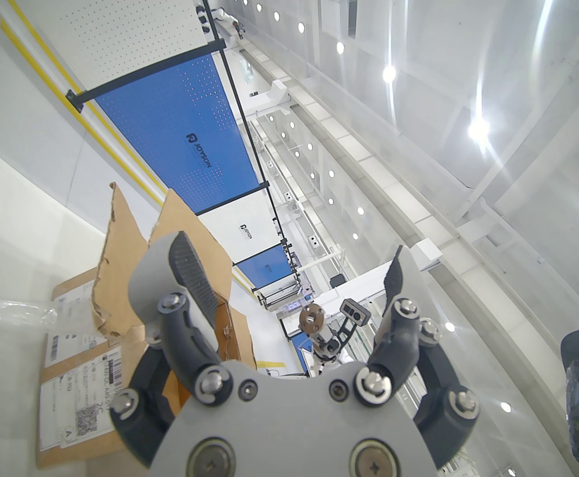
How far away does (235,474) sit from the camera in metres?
0.061

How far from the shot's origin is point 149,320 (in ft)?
0.336

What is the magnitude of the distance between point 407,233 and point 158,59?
8.545 meters

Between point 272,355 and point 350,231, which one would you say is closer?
point 272,355

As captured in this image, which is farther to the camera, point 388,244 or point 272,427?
point 388,244

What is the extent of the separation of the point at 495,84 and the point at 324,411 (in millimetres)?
7148

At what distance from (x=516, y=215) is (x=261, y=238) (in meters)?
6.798

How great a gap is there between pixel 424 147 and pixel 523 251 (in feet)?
14.079

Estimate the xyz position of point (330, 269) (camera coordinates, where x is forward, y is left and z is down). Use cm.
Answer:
(915.9, -152.7, 132.2)

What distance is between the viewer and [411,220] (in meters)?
7.531

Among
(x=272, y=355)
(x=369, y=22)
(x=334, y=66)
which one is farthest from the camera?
(x=334, y=66)

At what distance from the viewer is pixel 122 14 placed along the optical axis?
123.2cm

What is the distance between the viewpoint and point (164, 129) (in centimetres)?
187.6

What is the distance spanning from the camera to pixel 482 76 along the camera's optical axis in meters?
4.532

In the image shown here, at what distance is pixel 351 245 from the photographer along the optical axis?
9.825 meters

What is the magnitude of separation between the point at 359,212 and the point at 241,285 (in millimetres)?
6599

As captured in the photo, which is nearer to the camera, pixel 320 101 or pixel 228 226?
pixel 228 226

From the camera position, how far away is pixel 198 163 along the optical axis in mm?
2233

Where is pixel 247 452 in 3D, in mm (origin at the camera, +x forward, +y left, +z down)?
(64, 15, 67)

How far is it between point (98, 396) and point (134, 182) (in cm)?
217.9

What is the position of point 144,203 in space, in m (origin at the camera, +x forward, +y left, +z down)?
(1.963, 1.403, -0.333)

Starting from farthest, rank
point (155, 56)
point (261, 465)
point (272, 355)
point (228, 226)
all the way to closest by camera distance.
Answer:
point (272, 355), point (228, 226), point (155, 56), point (261, 465)

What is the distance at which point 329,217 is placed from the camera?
33.797 feet
